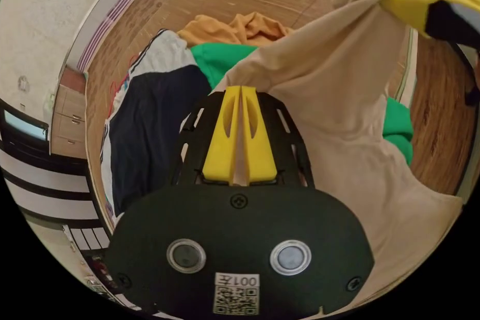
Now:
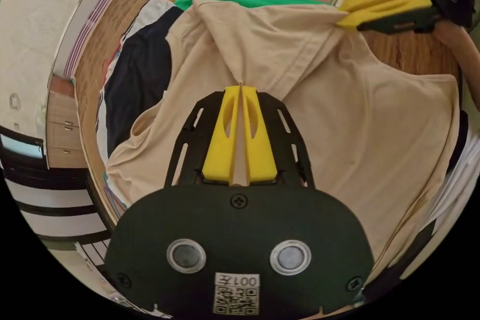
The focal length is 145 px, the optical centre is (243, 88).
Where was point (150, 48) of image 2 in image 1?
[159, 115]
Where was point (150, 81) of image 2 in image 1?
[160, 160]
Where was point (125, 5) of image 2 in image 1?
[144, 13]
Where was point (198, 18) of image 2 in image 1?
hidden
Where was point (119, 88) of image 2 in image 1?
[125, 139]
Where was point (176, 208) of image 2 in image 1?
on the gripper
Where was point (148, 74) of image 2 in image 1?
[158, 150]
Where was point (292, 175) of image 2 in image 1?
on the gripper
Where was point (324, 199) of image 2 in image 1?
on the gripper
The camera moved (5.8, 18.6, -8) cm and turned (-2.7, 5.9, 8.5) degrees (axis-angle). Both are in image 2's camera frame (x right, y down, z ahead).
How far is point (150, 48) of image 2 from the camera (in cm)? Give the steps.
In image 1: (159, 115)
Lens distortion: too large to triangulate
Estimated depth ≈ 35.0 cm
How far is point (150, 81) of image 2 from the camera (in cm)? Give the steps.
In image 1: (160, 160)
Lens distortion: too large to triangulate
Estimated depth ≈ 32.7 cm
